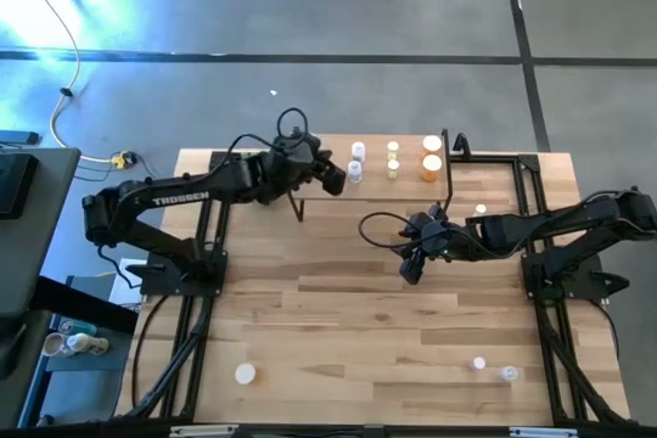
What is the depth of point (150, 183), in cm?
67.7
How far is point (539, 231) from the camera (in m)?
0.686
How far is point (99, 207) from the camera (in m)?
0.681
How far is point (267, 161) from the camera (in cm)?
74.3
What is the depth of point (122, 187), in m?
0.664
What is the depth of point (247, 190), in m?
0.722
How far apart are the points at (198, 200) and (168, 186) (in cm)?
5.6
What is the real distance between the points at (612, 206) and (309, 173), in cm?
57.0
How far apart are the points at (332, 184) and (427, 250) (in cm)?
24.3
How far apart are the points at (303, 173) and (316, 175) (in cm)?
5.3
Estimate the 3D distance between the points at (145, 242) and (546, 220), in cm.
76.7
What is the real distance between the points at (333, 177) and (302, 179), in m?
0.066
